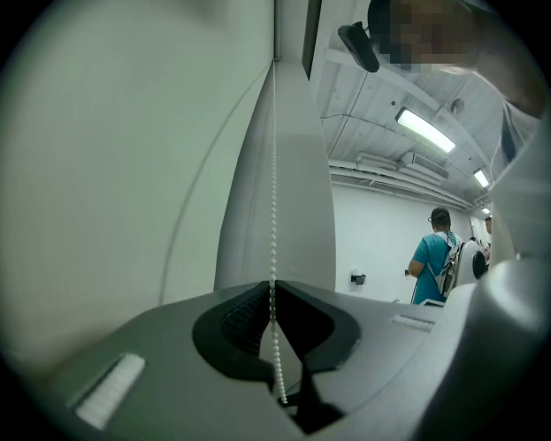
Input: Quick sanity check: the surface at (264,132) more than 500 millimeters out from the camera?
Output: No.
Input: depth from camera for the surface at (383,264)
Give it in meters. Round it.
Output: About 1.75 meters.
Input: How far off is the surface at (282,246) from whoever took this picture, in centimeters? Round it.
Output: About 24 centimeters.
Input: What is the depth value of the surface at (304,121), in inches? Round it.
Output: About 14 inches.
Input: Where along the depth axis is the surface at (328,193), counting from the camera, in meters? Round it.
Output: About 0.27 meters.
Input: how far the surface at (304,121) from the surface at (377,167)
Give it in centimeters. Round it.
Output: About 208 centimeters.
